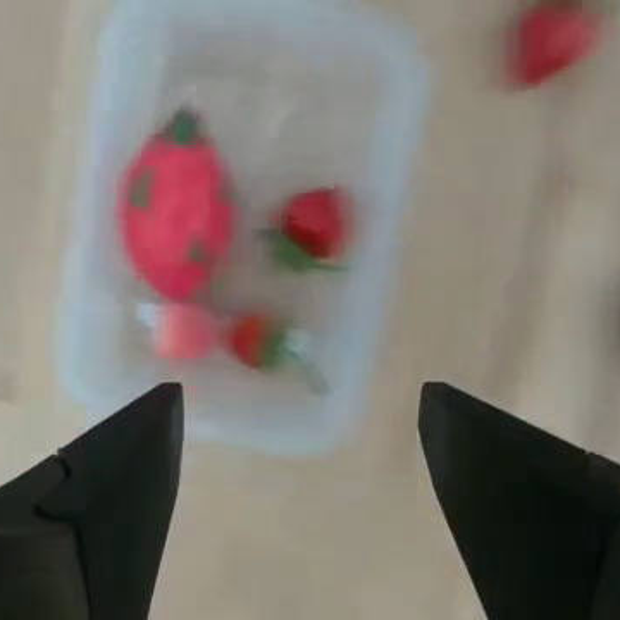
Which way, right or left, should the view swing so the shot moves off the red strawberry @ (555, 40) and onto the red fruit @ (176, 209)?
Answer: left
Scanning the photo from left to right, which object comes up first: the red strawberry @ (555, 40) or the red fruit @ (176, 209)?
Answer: the red fruit
